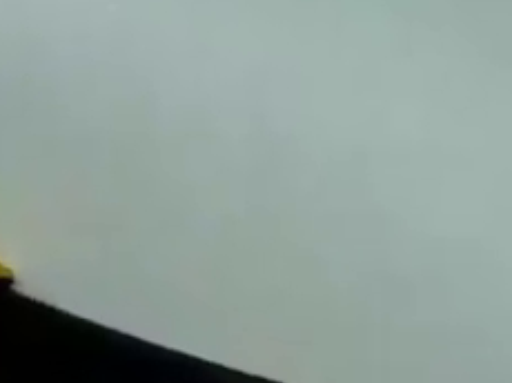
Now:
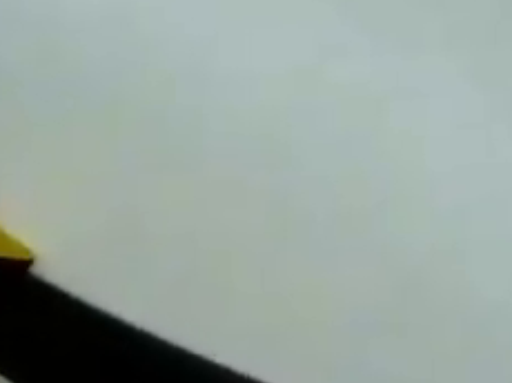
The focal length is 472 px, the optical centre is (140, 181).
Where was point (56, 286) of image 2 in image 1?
[36, 300]
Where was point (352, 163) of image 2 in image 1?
[313, 168]
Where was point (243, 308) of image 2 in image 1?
[212, 314]
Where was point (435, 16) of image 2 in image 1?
[392, 19]
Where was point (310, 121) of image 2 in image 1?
[271, 130]
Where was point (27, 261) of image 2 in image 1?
[8, 279]
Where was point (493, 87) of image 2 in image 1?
[454, 84]
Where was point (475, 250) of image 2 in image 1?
[442, 246]
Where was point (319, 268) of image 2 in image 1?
[284, 272]
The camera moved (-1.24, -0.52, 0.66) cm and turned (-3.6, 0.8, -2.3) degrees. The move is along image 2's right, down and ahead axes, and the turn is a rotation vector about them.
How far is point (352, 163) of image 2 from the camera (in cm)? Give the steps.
Match in image 1: (313, 168)
Lens distortion: too large to triangulate
Depth by eye ≈ 13.3 cm
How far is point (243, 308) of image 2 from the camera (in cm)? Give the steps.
Match in image 1: (212, 314)
Lens distortion: too large to triangulate
Depth by eye ≈ 13.6 cm
